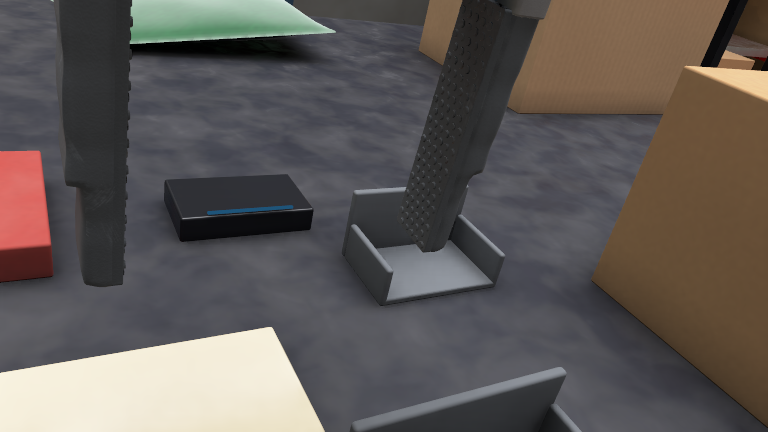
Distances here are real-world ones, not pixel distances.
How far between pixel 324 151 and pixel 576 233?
0.840ft

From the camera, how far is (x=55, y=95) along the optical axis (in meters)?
0.612

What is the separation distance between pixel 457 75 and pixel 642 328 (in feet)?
1.041

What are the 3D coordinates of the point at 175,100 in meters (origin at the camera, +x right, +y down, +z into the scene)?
(-0.223, -0.123, 0.661)

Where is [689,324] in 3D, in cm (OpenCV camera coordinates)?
(21.1, 7.5, 42.7)

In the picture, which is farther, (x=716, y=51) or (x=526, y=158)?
(x=716, y=51)

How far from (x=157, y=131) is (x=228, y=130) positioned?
6.8 cm

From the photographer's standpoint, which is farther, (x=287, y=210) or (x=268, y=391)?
(x=287, y=210)

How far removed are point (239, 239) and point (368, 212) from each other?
0.319 ft

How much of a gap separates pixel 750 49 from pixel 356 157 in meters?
2.702

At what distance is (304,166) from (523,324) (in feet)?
0.851

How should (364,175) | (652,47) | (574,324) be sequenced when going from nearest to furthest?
(574,324) → (364,175) → (652,47)

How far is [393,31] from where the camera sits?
45.56 inches

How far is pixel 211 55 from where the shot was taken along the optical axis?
0.819 m

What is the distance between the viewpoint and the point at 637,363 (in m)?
0.419

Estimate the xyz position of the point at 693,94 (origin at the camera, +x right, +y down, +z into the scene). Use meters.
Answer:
(0.206, -0.081, 0.412)

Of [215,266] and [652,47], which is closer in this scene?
[215,266]

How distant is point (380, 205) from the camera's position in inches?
17.74

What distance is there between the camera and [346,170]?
0.593m

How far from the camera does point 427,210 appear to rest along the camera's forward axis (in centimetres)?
24.2

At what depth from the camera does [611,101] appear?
934mm

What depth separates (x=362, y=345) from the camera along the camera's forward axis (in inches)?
14.97

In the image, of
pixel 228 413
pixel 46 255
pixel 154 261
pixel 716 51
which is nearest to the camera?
pixel 228 413
